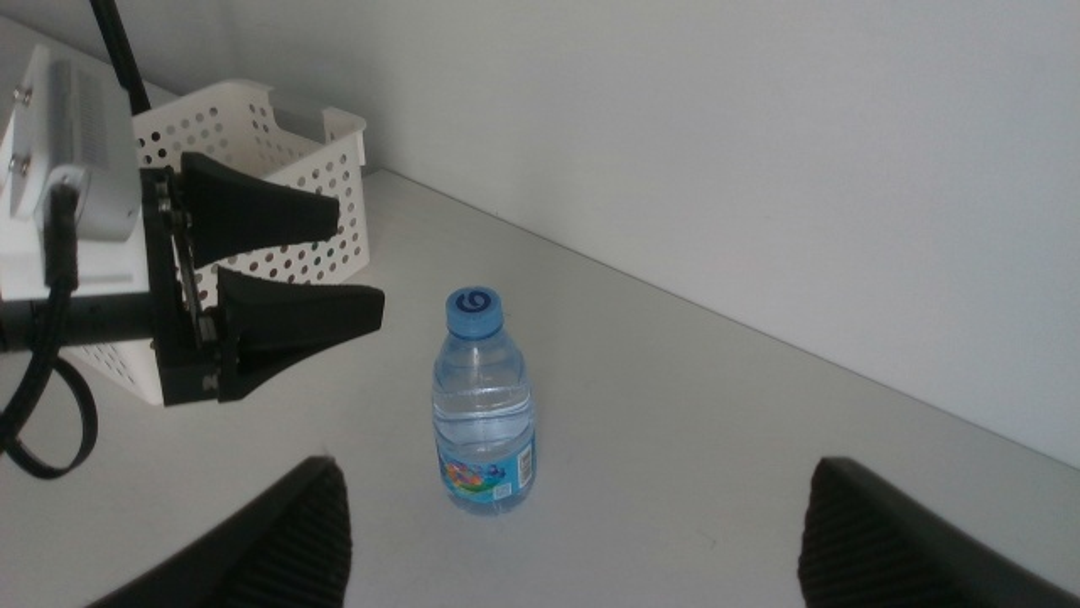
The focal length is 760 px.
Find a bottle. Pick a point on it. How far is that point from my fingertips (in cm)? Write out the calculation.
Where the fingertips would meet: pixel (582, 506), depth: about 11.9 cm
Bottle: pixel (481, 387), depth: about 44.0 cm
Ahead = object depth - fingertip depth = 44.0 - 11.9 = 32.1 cm
Right of the fingertips: about -4.0 cm
Down from the fingertips: about 1.7 cm
Total distance = sqrt(ahead^2 + right^2 + down^2) = sqrt(32.1^2 + (-4.0)^2 + 1.7^2) = 32.4 cm
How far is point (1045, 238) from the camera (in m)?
0.480
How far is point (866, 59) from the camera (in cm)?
49.1
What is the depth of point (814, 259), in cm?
59.3
